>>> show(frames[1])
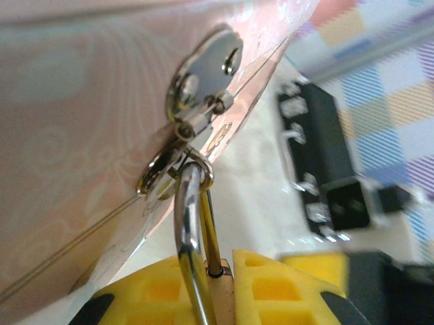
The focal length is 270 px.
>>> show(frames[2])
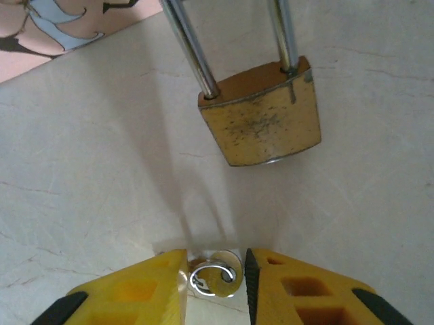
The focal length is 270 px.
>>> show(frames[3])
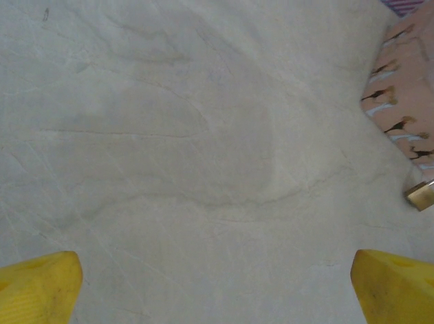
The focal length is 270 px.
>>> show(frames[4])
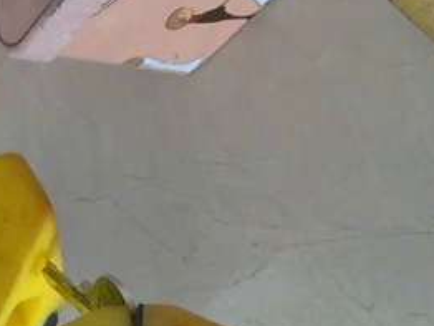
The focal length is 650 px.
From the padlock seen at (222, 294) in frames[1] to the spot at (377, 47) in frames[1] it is 790 millimeters.
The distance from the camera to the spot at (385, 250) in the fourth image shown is 221 millimeters.
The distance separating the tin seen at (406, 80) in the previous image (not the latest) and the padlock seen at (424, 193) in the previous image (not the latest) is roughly 135 millimeters.
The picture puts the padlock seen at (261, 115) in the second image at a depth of 69 millimeters.
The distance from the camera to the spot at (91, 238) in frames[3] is 169 millimeters.
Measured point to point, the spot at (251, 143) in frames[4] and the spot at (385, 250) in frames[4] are 66 millimeters apart.
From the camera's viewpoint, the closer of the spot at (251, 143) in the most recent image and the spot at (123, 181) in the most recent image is the spot at (251, 143) in the most recent image.
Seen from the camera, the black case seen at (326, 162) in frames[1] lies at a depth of 461 millimeters.
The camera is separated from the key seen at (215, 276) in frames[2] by 96 millimeters.
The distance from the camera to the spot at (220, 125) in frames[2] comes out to 73 millimeters.
